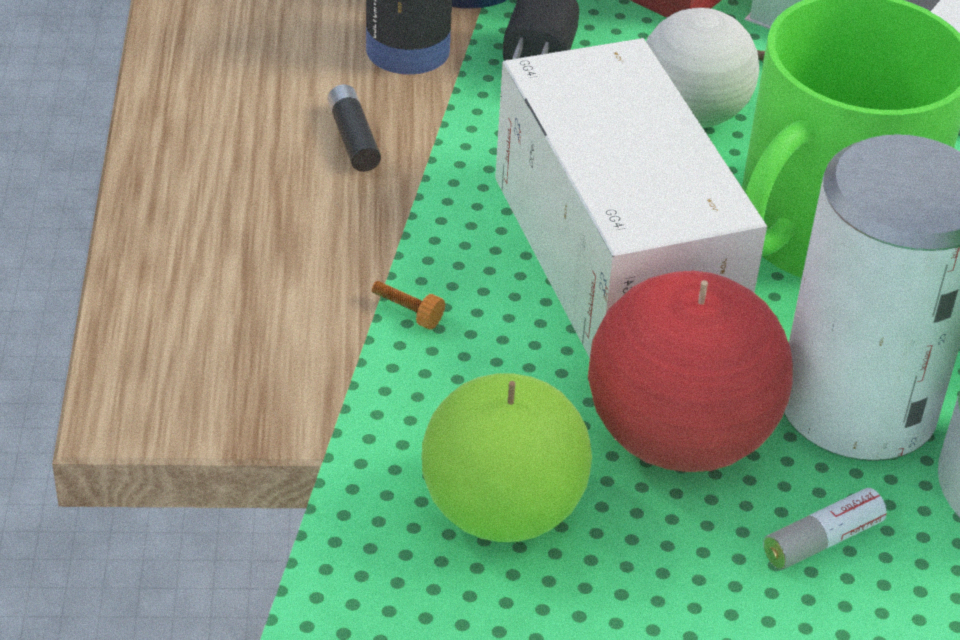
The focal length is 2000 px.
The box located at (616, 179) closer than 200 centimetres to the lens?
=> Yep.
Distance of the ball located at (707, 62) from the lens? In cm, please. Leave out the unit.
=> 92.7
camera to the plug located at (540, 28) distance pls
In cm, please. Leave out the unit.
=> 97.0
How far away does the bolt located at (423, 308) sit from the point where this was shot? In cm, please. Leave out the unit.
=> 84.9
So which is further, the point at (937, 162) or the point at (162, 622)?
=> point at (162, 622)
Estimate depth: the point at (625, 146). In cm, please. Leave out the unit.
=> 84.4
